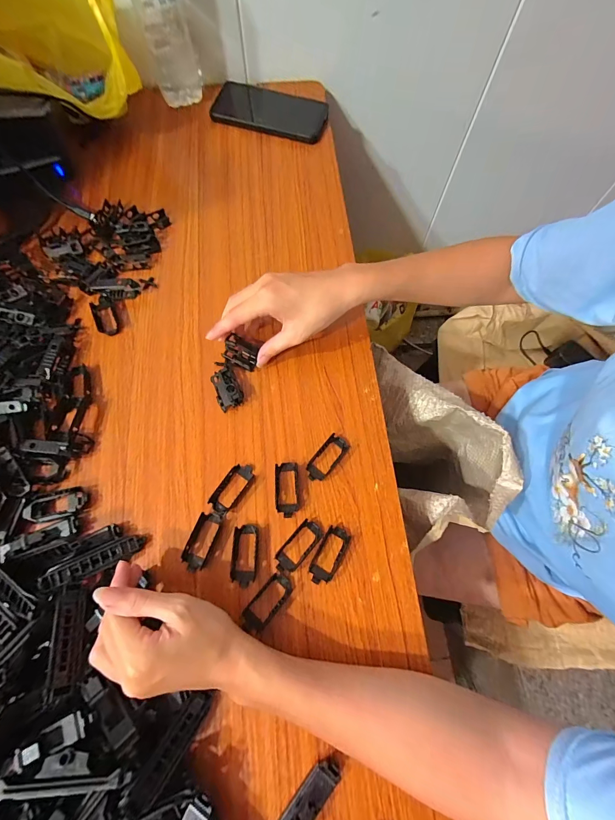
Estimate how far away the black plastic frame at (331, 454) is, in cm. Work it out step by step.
Edge pixels: (344, 438), (309, 479)
Actual size ≈ 5.3 cm
Apparent size = sqrt((344 - 309)^2 + (479 - 438)^2) = 54 px
Focal length ≈ 340 px
Distance = focal length * actual size / apparent size = 340 * 5.3 / 54 = 33.4 cm
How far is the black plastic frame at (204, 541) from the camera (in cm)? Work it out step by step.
Edge pixels: (216, 513), (189, 570)
Actual size ≈ 5.8 cm
Apparent size = sqrt((216 - 189)^2 + (570 - 513)^2) = 63 px
Distance = focal length * actual size / apparent size = 340 * 5.8 / 63 = 31.3 cm
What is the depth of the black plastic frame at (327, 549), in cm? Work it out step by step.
Edge pixels: (343, 528), (315, 583)
Actual size ≈ 5.6 cm
Apparent size = sqrt((343 - 315)^2 + (583 - 528)^2) = 62 px
Distance = focal length * actual size / apparent size = 340 * 5.6 / 62 = 30.7 cm
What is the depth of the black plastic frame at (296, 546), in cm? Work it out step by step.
Edge pixels: (318, 524), (279, 570)
Actual size ≈ 5.5 cm
Apparent size = sqrt((318 - 279)^2 + (570 - 524)^2) = 60 px
Distance = focal length * actual size / apparent size = 340 * 5.5 / 60 = 31.2 cm
